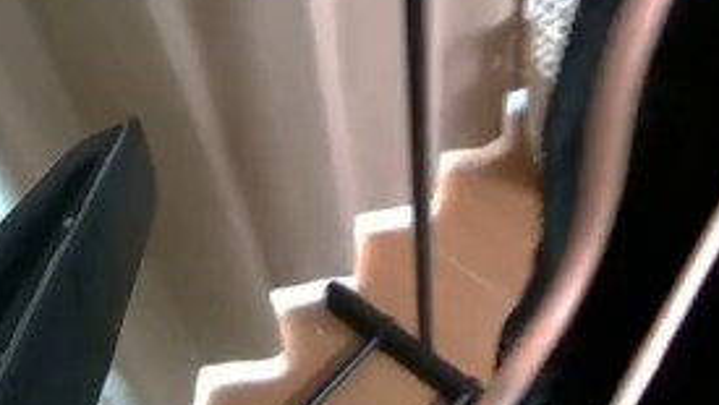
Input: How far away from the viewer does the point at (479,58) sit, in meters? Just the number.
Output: 1.311
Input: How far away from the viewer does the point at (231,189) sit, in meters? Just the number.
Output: 1.052
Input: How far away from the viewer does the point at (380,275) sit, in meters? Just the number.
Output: 1.419
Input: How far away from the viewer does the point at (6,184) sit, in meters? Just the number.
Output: 0.743
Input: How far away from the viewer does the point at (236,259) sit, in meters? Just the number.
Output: 1.097
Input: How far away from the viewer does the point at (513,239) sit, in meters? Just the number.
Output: 1.467
